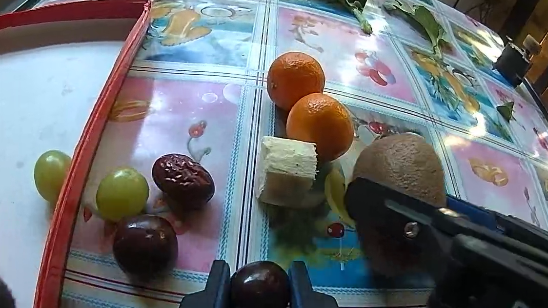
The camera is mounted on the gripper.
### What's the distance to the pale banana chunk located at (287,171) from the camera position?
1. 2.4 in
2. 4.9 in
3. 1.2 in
2

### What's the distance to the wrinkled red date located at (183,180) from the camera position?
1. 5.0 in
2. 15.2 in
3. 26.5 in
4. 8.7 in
1

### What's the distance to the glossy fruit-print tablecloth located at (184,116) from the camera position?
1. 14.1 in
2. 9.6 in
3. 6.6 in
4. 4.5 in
3

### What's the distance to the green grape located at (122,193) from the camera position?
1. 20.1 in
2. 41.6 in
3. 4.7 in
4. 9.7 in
3

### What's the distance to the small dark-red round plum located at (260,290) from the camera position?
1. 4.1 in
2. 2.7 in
1

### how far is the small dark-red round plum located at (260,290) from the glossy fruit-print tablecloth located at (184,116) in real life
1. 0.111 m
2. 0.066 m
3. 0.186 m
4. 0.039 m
1

